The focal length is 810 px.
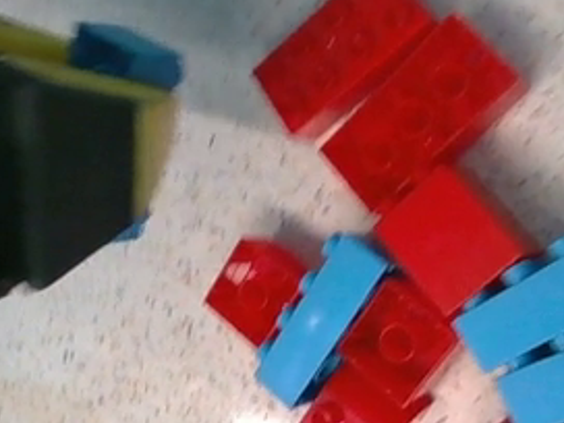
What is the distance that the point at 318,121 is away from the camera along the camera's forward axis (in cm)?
30.1

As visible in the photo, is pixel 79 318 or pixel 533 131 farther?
pixel 79 318

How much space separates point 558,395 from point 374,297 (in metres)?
0.066

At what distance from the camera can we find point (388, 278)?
0.276m

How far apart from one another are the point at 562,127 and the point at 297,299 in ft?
0.343

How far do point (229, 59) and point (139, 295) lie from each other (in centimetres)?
11.0

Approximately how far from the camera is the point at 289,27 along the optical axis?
12.84 inches

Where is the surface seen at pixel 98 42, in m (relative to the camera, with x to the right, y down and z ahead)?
(-0.057, -0.052, 0.252)

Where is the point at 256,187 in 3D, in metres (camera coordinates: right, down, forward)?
(-0.011, -0.009, 0.331)

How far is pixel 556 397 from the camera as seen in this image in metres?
0.242

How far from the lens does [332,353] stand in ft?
0.935

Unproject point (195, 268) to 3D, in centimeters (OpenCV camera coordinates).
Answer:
(-3.7, 2.5, 34.4)

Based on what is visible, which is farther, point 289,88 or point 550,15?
point 289,88

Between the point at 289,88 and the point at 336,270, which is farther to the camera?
the point at 289,88

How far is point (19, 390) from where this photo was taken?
39.4 centimetres

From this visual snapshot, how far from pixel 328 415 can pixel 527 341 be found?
0.077m

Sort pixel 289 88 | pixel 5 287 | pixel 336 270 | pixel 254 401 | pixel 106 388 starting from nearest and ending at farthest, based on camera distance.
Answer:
pixel 5 287
pixel 336 270
pixel 289 88
pixel 254 401
pixel 106 388

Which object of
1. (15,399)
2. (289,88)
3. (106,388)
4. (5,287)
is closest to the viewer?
(5,287)

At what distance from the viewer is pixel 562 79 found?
276mm

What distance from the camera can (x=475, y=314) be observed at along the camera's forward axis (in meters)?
0.255

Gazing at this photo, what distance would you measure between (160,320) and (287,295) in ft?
0.265

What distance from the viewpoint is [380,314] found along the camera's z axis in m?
0.277

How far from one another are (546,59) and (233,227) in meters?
0.133
